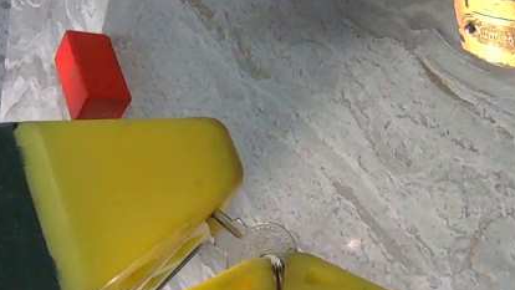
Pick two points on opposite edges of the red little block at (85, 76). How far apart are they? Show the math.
Actual size ≈ 3.8 cm
Opposite edges: (61, 84), (118, 66)
Apparent size = √((118 − 61)² + (84 − 66)²) = 60 px
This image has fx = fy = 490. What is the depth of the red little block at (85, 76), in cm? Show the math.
Distance = focal length × actual size / apparent size = 490 × 3.8 / 60 = 31.0 cm
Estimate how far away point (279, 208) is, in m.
0.214
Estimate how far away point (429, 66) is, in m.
0.164
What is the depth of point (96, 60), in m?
0.320
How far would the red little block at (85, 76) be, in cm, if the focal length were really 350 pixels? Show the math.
Distance = focal length × actual size / apparent size = 350 × 3.8 / 60 = 22.2 cm
